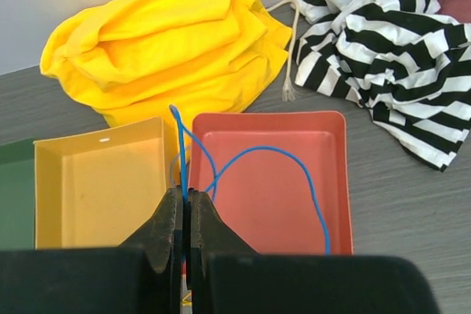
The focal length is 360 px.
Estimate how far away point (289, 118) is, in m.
0.436
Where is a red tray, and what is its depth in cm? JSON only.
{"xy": [262, 200], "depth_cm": 45.6}
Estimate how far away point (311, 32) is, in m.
0.487
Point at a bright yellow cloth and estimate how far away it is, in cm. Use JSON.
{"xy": [193, 43], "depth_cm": 42.8}
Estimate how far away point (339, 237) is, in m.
0.416
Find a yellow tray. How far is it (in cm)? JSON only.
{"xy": [101, 180], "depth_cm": 50.4}
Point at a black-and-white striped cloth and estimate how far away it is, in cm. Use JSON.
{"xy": [377, 48], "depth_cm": 41.3}
